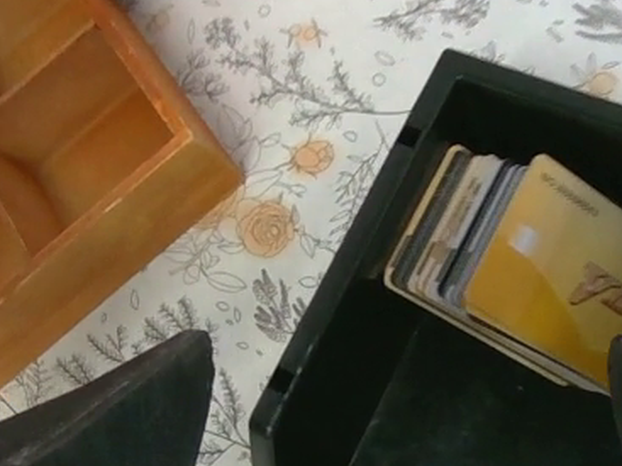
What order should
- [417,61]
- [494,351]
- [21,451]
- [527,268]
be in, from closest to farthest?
1. [21,451]
2. [527,268]
3. [494,351]
4. [417,61]

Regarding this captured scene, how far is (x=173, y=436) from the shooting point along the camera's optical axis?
12.4 cm

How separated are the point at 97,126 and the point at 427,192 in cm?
21.2

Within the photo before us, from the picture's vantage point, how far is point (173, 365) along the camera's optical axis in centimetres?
12.6

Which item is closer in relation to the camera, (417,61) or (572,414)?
(572,414)

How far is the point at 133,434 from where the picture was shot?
109 mm

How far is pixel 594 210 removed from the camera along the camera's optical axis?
0.766 feet

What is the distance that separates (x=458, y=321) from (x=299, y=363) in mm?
58

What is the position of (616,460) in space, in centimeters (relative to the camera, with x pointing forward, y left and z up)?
(25.3, -11.1, -8.3)

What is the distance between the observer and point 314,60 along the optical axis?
1.192 feet

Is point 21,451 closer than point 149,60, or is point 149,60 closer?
point 21,451

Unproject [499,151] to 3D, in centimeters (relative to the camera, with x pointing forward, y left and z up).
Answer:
(25.5, -6.7, 2.9)

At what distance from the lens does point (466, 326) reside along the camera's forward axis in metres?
0.250

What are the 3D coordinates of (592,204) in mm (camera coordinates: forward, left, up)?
(234, -93, 10)

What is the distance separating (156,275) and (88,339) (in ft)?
0.146

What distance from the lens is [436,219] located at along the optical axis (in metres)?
0.248

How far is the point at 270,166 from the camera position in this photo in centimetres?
35.4

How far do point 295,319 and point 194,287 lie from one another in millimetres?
55

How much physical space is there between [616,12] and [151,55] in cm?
22.4

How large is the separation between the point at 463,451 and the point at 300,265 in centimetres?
10.9

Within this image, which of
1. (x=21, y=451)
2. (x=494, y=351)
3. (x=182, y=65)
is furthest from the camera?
(x=182, y=65)

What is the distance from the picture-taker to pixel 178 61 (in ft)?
1.297

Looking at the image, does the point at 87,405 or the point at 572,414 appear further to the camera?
the point at 572,414
